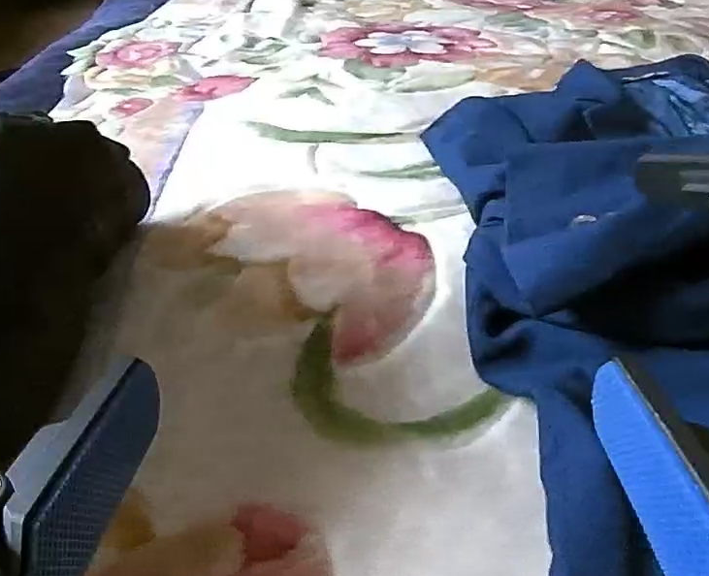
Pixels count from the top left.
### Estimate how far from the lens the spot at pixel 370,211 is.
Around 356mm

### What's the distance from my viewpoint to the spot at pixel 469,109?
Around 416mm

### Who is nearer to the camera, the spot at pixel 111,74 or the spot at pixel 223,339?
The spot at pixel 223,339

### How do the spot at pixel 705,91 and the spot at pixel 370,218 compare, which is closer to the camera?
The spot at pixel 370,218

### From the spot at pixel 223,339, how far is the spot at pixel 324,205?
Around 126mm

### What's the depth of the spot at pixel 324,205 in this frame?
Around 364mm

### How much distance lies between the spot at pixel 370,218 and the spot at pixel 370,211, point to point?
Around 8mm

